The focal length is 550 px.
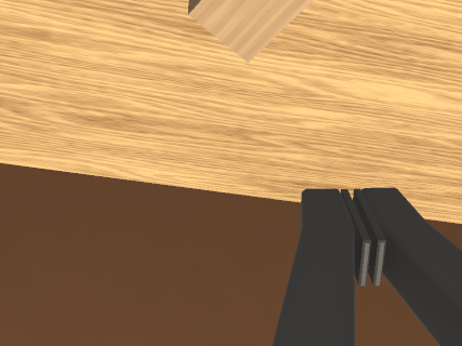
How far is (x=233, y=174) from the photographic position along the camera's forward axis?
460 millimetres

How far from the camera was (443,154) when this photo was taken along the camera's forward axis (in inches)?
17.97

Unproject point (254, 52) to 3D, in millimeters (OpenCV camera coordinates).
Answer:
(14, -69, 312)

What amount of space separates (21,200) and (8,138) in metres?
0.418

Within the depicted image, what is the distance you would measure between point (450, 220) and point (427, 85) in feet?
0.508

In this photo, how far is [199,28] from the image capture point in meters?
0.373

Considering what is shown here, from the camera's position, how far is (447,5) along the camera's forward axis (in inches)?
14.61

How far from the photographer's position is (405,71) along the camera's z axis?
0.403 m

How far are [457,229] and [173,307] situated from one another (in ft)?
1.796

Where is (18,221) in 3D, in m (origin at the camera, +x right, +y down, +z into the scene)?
(-0.301, 0.070, 0.782)

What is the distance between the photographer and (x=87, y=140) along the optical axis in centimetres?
43.0

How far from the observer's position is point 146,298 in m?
0.732

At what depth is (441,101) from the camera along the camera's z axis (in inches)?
16.60

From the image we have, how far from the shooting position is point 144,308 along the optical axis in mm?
720

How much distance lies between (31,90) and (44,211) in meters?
0.444

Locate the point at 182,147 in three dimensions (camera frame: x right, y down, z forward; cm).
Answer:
(-3.9, -2.0, 43.9)
